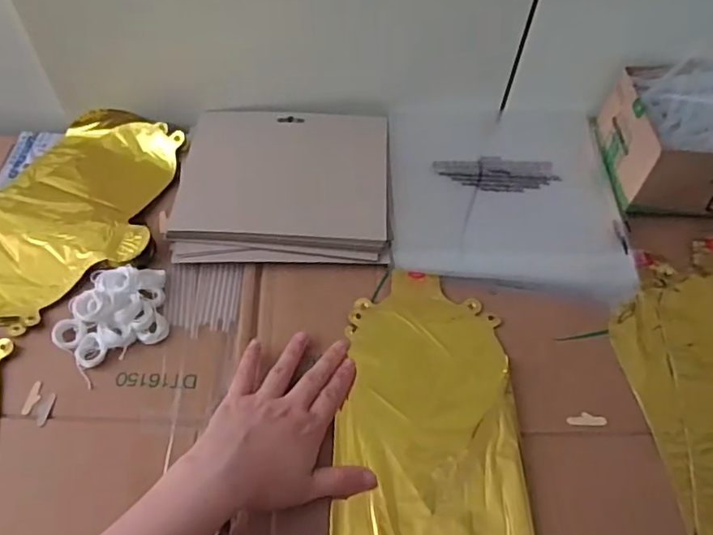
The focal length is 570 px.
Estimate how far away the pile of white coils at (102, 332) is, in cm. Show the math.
Opposite edges: (52, 343), (165, 277)
True size ≈ 10.8 cm
Size in pixels = √((165 − 52)² + (343 − 277)²) = 131 px
Depth = focal length × true size / size in pixels = 570 × 10.8 / 131 = 47.0 cm
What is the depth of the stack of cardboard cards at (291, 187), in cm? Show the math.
Opposite edges: (177, 186), (388, 186)
True size ≈ 20.1 cm
Size in pixels = 388 − 177 = 211 px
Depth = focal length × true size / size in pixels = 570 × 20.1 / 211 = 54.3 cm
